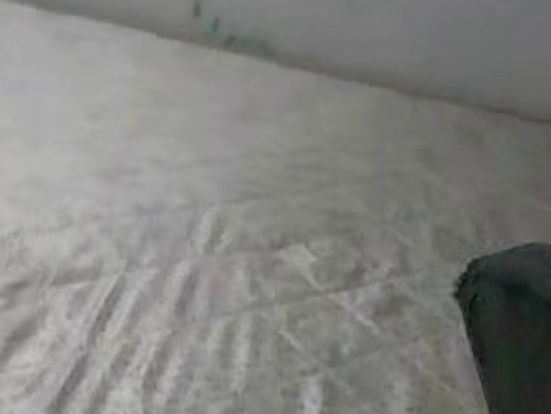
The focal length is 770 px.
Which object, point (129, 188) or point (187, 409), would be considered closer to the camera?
point (187, 409)

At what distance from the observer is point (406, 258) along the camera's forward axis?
913 millimetres

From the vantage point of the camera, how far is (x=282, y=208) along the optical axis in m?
0.942

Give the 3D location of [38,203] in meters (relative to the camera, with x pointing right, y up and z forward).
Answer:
(-0.262, 0.004, 0.827)

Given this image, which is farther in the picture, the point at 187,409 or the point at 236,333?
the point at 236,333

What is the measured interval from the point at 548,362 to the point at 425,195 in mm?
989

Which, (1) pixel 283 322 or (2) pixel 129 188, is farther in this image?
(2) pixel 129 188

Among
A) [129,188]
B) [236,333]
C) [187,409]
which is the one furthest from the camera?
[129,188]

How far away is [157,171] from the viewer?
951mm

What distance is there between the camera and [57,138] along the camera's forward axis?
0.966 m

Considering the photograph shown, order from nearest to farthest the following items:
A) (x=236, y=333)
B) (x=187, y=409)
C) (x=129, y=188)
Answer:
1. (x=187, y=409)
2. (x=236, y=333)
3. (x=129, y=188)

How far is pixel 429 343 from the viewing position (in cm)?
78.2

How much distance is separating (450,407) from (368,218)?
317 millimetres

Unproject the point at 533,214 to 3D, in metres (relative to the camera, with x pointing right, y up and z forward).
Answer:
(0.336, -0.011, 1.089)

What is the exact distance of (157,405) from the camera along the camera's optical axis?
24.04 inches

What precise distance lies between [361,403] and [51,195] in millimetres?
408

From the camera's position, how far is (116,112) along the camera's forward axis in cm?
107.3

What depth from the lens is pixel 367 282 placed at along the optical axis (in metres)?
0.846

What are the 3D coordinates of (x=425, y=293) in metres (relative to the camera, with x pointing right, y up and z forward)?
(0.157, -0.094, 0.856)

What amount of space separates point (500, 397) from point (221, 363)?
589mm

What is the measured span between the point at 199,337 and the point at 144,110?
0.494m

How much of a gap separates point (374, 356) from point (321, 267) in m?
0.138

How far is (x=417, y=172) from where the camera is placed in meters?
1.124
